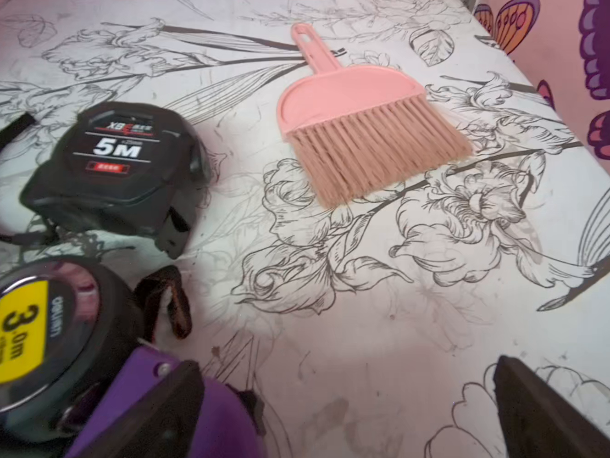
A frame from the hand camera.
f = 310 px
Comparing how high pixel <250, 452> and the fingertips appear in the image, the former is lower.
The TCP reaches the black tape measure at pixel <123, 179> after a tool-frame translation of 0.107 m to the left, 0.032 m up and 0.070 m forward.
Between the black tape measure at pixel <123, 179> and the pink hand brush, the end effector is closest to the black tape measure.
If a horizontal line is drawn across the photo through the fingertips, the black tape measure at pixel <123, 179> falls above it.
